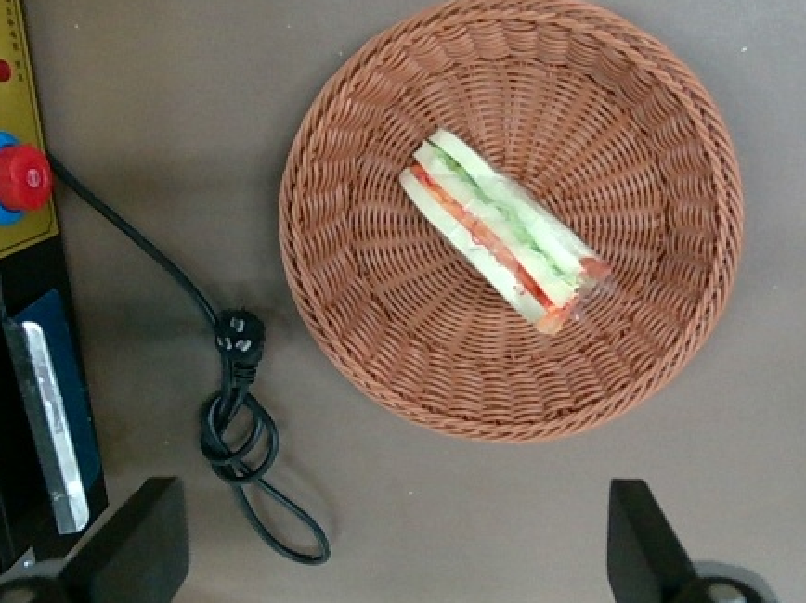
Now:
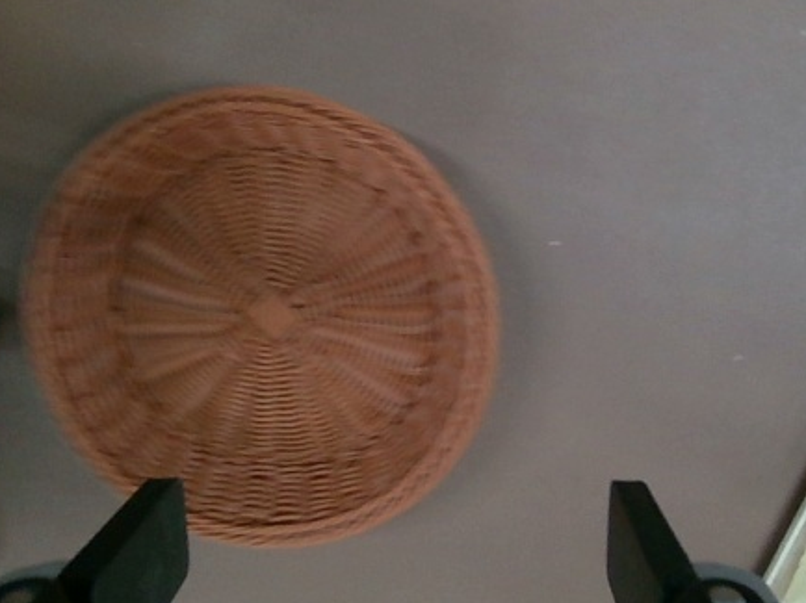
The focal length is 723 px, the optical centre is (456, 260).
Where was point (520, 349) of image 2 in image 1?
[746, 165]
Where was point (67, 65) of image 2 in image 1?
[235, 73]
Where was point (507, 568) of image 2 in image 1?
[803, 377]
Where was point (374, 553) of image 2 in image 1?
[671, 408]
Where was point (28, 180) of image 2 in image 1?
[241, 192]
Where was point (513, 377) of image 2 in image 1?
[748, 194]
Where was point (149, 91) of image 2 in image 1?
[315, 66]
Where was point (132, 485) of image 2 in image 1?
[445, 417]
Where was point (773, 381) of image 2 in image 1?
out of view
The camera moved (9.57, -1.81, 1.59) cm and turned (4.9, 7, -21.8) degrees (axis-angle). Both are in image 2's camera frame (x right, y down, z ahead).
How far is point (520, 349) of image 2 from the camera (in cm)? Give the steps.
In image 1: (746, 165)
Lens distortion: small
Corrected for the turn = (746, 165) rotated by (-4.9, -7, 21.8) degrees = (652, 322)
Parallax in x = 652 - 520 = 132 px
Pixels from centre = 652 - 456 = 196 px
Depth = (focal length · move right - pixels from centre · move ahead) / parallax = (723 · 9.57 - 196 · 1.59) / 132 = (6919.11 - 311.64) / 132 = 6607.47 / 132 = 50.1 cm
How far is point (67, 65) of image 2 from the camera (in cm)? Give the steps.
In image 1: (235, 73)
Lens distortion: small
Corrected for the turn = (235, 73) rotated by (-4.9, -7, 21.8) degrees = (220, 44)
Parallax in x = 220 - 67 = 153 px
Pixels from centre = 220 - 456 = -236 px
Depth = (focal length · move right - pixels from centre · move ahead) / parallax = (723 · 9.57 - (-236) · 1.59) / 153 = (6919.11 - (-375.24)) / 153 = 7294.35 / 153 = 47.7 cm
